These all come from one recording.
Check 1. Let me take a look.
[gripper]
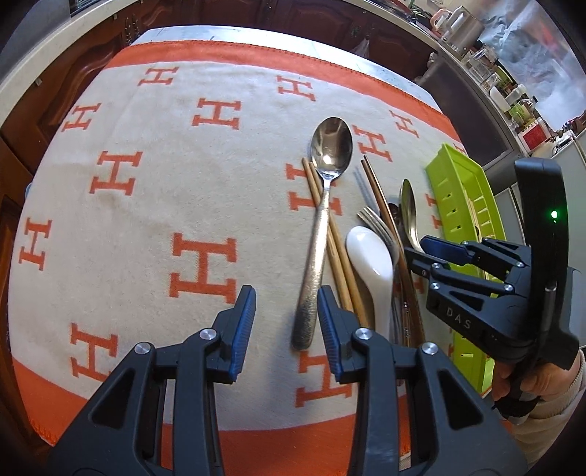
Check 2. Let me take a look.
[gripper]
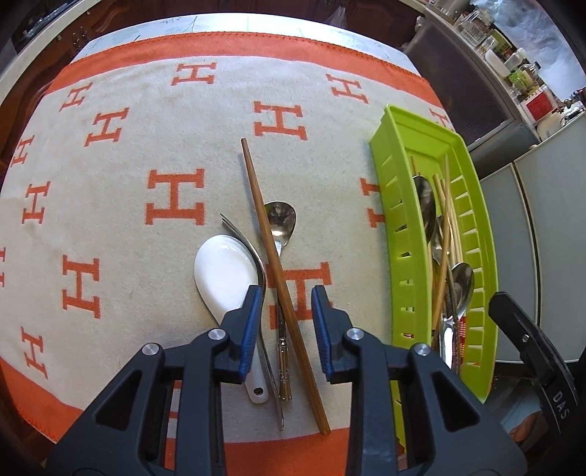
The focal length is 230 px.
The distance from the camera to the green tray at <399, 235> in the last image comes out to 158 millimetres.
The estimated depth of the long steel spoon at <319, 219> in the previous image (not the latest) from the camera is 177 millimetres.
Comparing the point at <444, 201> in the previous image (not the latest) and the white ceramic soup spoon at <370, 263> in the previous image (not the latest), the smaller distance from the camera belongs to the white ceramic soup spoon at <370, 263> in the previous image (not the latest).
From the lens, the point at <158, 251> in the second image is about 138 millimetres away.
